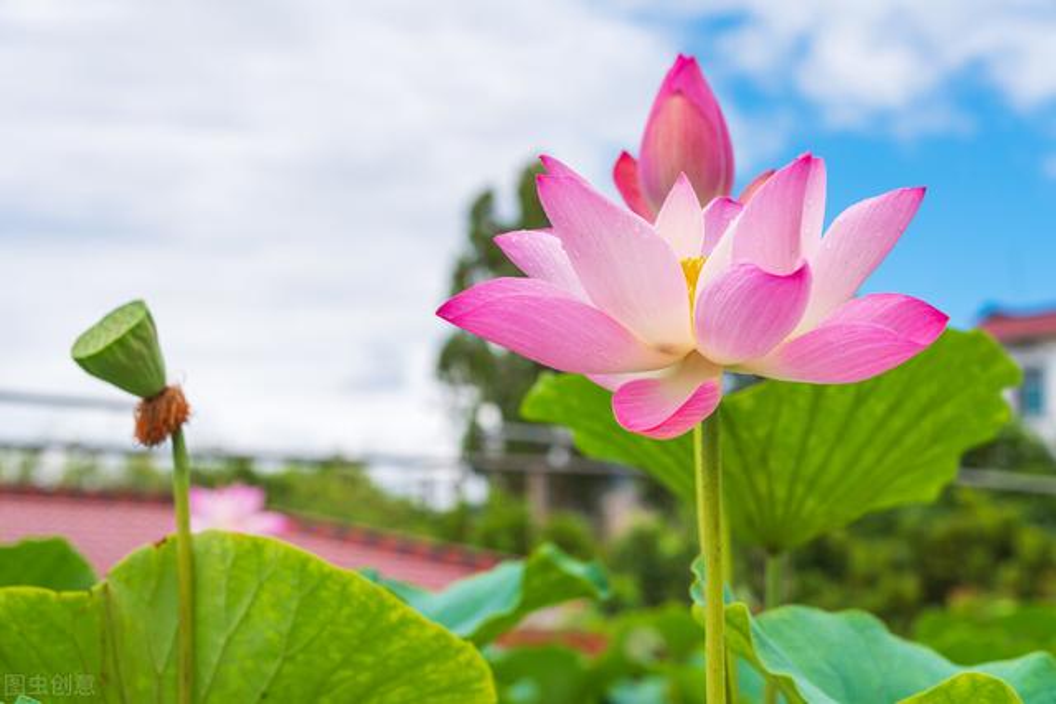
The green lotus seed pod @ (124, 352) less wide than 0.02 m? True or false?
false

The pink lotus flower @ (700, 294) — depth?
0.835 m

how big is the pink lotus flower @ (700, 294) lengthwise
0.220 m

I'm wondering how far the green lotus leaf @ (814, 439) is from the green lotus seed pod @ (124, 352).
0.471 m

